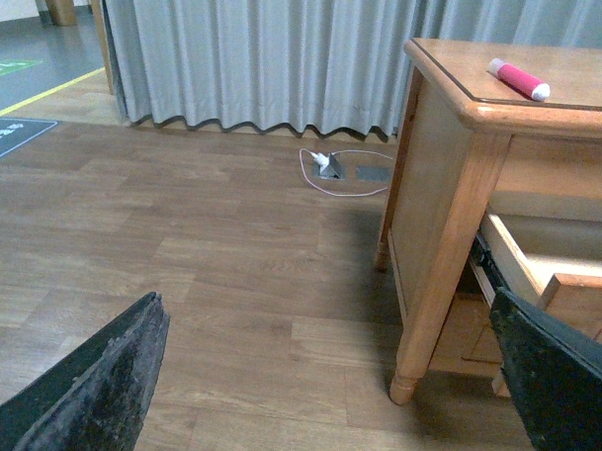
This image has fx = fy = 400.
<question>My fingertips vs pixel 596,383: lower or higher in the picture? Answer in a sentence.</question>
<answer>In the picture, the fingertips appear higher than pixel 596,383.</answer>
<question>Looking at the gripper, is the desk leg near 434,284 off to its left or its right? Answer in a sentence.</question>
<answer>Relative to the gripper, the desk leg near 434,284 is on the right.</answer>
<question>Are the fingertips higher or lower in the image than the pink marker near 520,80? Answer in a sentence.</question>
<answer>The fingertips are lower in the image.</answer>
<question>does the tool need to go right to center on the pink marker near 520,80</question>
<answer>Yes</answer>
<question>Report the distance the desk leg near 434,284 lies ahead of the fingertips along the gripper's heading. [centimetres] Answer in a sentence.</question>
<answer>Looking down the gripper's axis, the fingertips are behind the desk leg near 434,284 by 32.0 centimeters.</answer>
